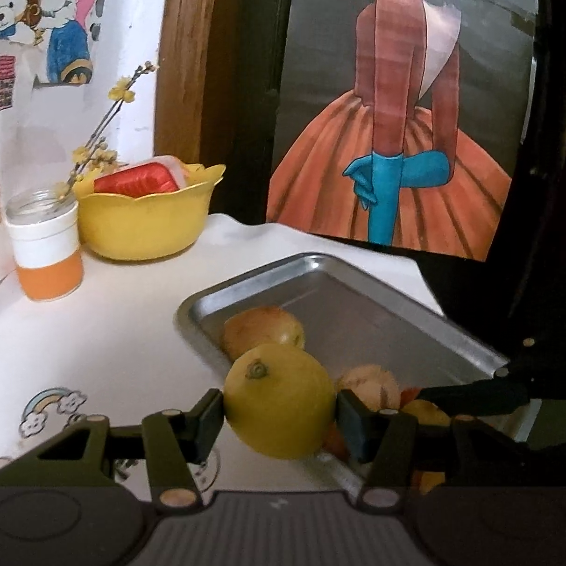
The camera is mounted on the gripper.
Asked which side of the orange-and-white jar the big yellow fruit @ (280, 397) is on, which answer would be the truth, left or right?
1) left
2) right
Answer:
2)
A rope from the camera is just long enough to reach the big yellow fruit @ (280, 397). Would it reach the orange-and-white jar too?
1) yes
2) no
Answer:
2)
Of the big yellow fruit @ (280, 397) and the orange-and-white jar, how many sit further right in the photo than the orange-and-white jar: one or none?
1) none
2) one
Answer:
2)
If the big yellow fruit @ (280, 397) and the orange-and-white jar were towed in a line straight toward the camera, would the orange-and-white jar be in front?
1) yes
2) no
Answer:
2)
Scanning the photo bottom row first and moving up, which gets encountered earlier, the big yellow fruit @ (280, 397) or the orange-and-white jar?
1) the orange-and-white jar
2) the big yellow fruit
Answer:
2)
